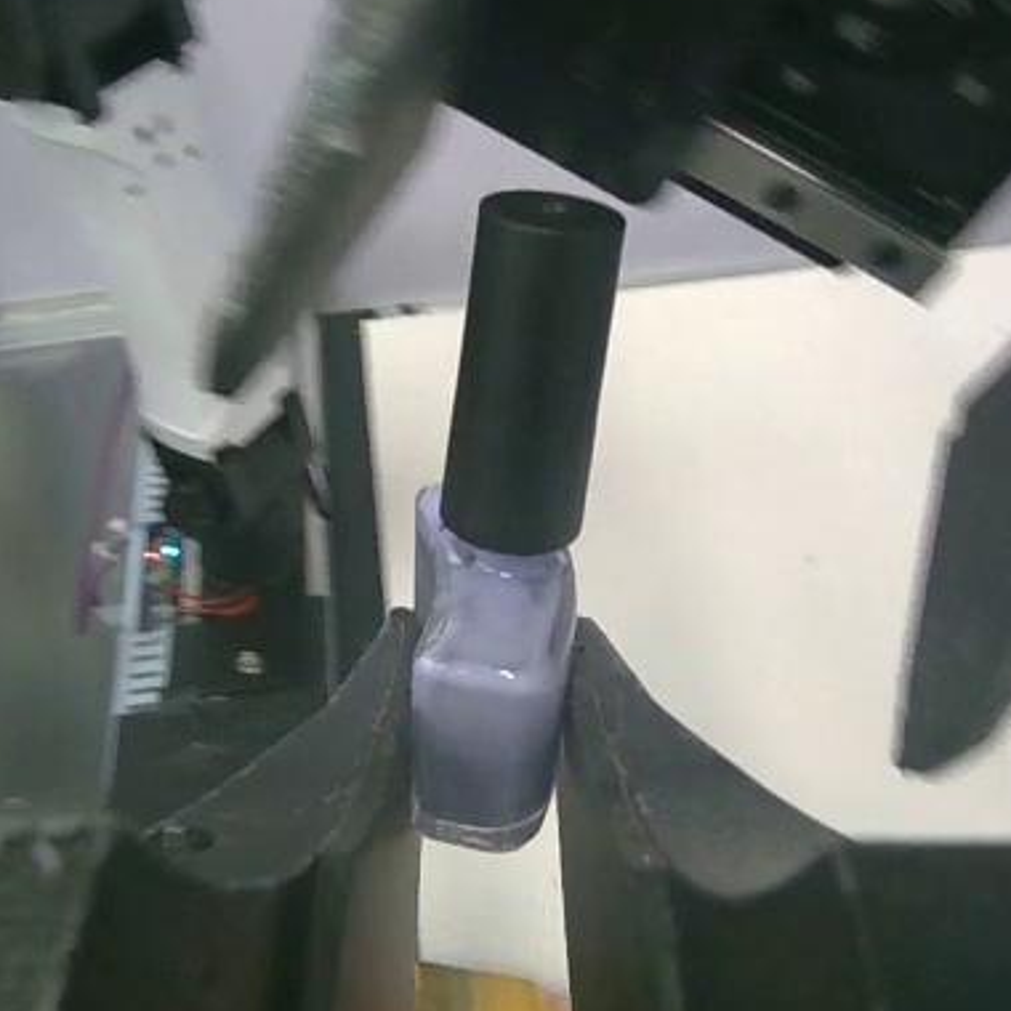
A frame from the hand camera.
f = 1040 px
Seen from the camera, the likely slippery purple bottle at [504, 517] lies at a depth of 4 inches.
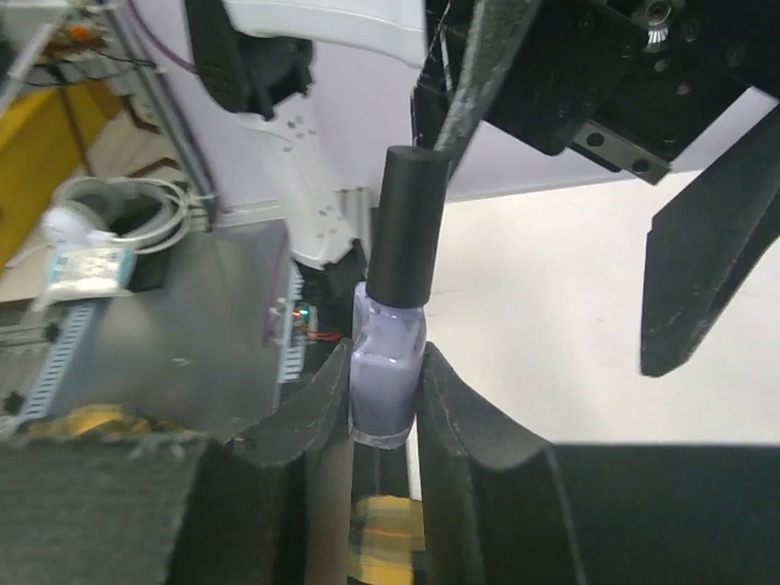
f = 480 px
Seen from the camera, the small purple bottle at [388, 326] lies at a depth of 4 inches.
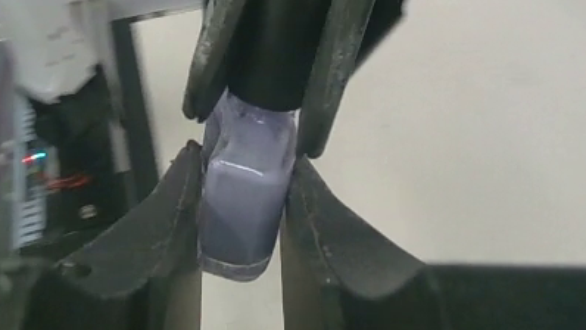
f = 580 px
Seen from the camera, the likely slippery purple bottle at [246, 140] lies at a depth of 4 inches.
